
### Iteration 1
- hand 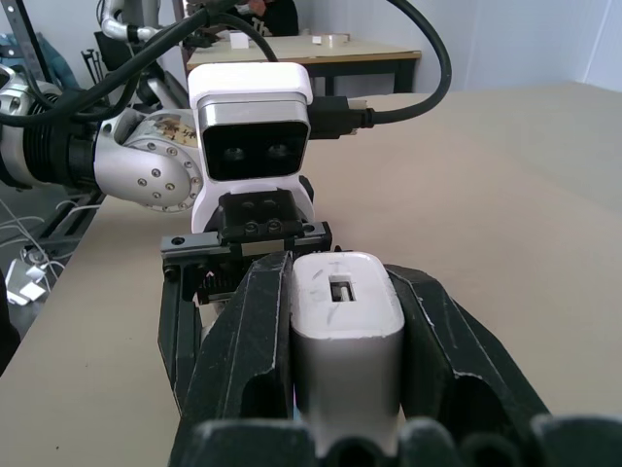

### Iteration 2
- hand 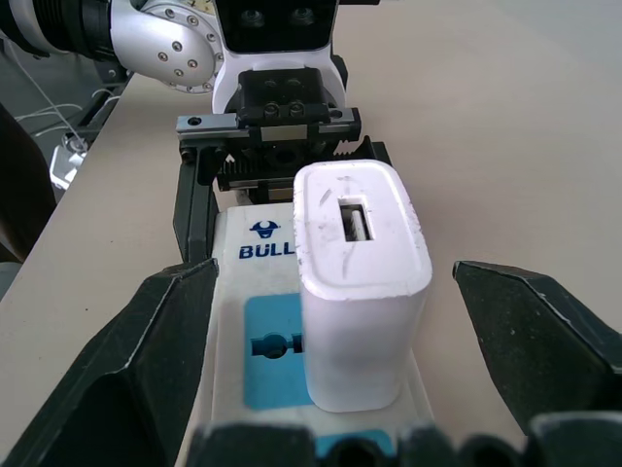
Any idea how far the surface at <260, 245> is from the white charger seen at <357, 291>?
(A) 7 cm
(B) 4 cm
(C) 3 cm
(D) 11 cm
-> A
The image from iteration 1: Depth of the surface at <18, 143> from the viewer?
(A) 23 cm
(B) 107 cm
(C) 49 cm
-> A
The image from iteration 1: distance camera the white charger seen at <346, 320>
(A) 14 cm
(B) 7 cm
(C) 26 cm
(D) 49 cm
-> B
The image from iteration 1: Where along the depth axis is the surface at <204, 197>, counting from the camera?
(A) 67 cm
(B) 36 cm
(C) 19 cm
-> C
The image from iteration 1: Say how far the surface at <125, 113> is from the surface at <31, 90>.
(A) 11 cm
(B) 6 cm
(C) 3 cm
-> B
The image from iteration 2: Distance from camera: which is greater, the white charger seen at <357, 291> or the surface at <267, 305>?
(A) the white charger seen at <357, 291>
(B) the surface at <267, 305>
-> B
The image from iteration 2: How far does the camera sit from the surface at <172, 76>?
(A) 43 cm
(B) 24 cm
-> B
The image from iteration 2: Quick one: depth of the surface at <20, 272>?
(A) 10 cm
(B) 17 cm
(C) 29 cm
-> B
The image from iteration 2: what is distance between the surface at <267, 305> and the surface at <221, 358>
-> 2 cm
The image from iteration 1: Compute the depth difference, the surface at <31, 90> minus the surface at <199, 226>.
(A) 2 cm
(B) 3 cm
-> B
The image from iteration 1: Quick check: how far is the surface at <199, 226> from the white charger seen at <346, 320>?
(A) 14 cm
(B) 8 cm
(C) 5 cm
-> A
